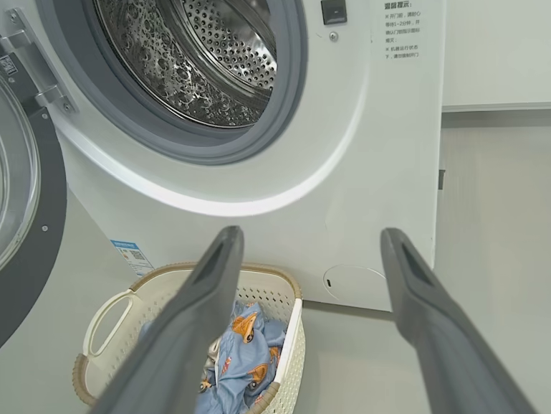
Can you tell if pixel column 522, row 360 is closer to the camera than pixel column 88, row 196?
Yes.
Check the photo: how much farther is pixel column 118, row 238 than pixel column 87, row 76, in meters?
Roughly 0.201 m.
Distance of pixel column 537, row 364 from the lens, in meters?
Roughly 0.460 m.
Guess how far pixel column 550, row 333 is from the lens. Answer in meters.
Roughly 0.486 m.
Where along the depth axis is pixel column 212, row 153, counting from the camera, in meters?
Roughly 0.466 m.
